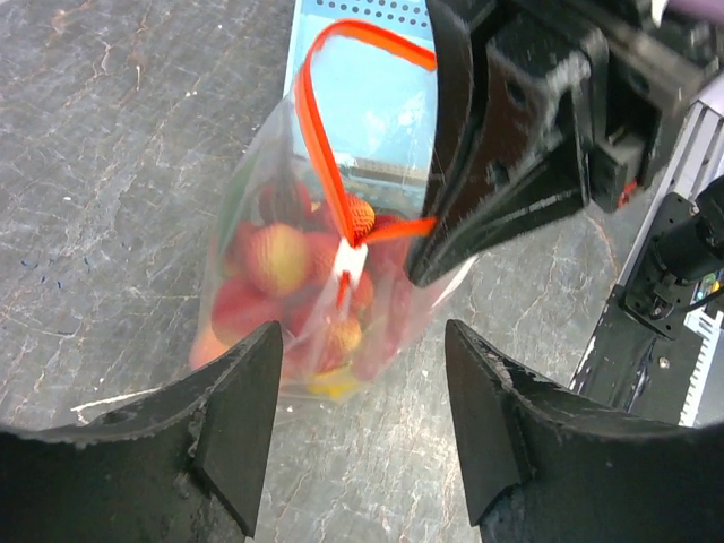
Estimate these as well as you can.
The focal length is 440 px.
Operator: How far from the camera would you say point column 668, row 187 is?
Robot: ~57.2 cm.
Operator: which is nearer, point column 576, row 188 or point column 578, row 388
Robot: Point column 576, row 188.
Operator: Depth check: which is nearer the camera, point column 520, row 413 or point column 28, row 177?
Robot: Point column 520, row 413.
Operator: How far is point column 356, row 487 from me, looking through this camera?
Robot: ~35.1 cm.
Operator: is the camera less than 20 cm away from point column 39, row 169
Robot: No.
